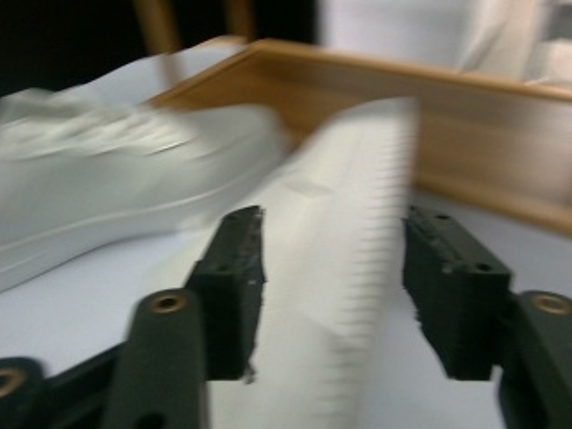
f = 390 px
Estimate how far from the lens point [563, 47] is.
It's roughly 1.680 m from the lens.

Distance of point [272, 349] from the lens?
Estimated at 0.135 m.

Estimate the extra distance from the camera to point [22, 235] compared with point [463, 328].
Point [22, 235] sits 0.189 m further back.

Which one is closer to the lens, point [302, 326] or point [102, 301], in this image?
Point [302, 326] is closer.

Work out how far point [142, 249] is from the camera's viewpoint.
Its depth is about 0.295 m.

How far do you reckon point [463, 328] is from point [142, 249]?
0.265 m

